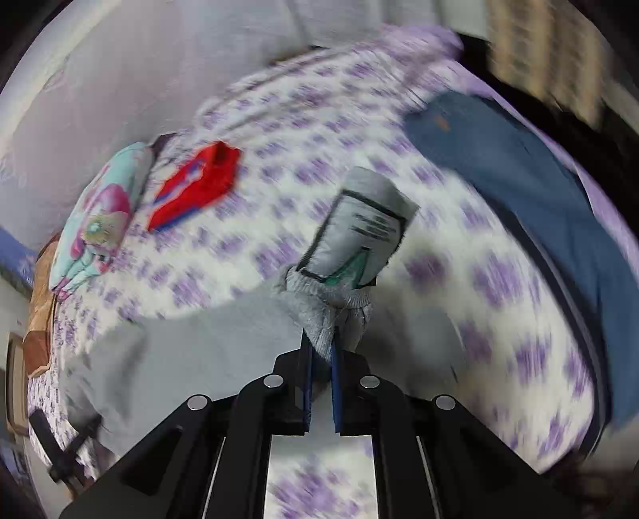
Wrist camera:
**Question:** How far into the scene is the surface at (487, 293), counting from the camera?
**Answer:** about 8.7 inches

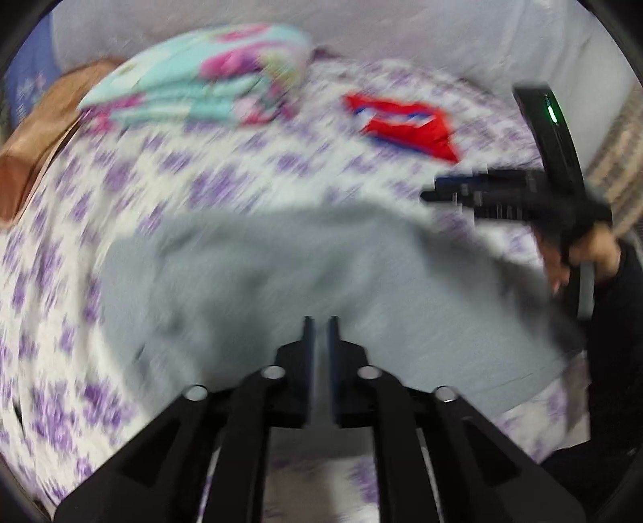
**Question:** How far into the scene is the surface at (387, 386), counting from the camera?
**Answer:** about 2.7 inches

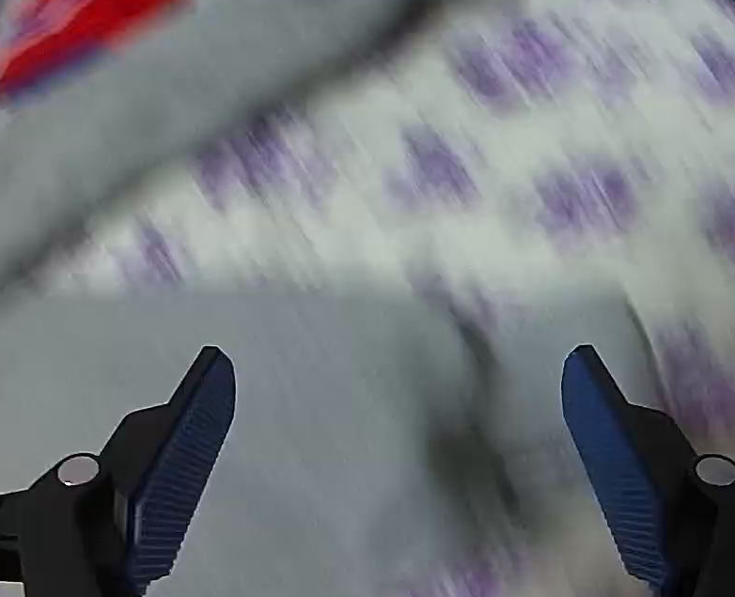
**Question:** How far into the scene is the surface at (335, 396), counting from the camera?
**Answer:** about 9.0 inches

